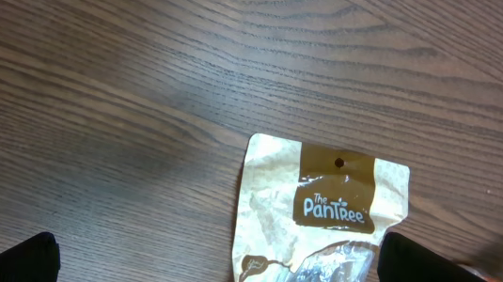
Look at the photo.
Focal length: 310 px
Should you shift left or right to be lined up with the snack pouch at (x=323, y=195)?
Right
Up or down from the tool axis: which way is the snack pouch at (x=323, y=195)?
Down
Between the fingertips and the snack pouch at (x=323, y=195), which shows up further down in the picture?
The fingertips
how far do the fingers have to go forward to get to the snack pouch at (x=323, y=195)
~5.5 in
